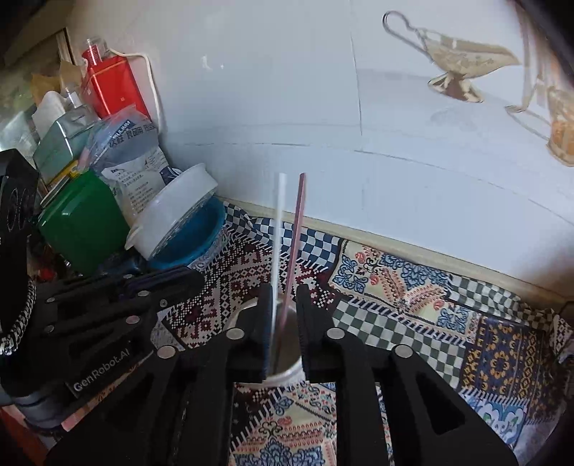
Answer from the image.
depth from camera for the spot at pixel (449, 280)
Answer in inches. ~9.4 inches.
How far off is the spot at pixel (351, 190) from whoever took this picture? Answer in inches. ~10.8 inches.
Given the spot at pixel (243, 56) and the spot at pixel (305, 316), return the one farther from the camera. The spot at pixel (243, 56).
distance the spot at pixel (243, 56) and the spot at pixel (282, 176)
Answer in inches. ~6.9 inches.
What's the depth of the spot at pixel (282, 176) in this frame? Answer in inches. ~12.0 inches.
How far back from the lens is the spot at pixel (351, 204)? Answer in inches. ~11.5 inches.
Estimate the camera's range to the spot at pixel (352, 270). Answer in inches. ~12.4 inches.
